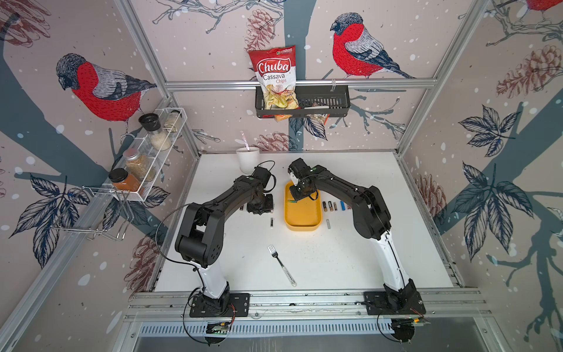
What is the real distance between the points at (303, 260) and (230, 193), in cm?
45.3
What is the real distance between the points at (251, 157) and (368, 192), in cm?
61.2
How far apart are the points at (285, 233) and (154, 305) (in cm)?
53.8
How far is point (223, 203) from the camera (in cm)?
54.6
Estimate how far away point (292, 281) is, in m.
0.792
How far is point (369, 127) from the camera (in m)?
1.185
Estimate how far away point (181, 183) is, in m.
1.154
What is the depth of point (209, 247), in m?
0.479
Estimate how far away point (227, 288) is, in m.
0.677
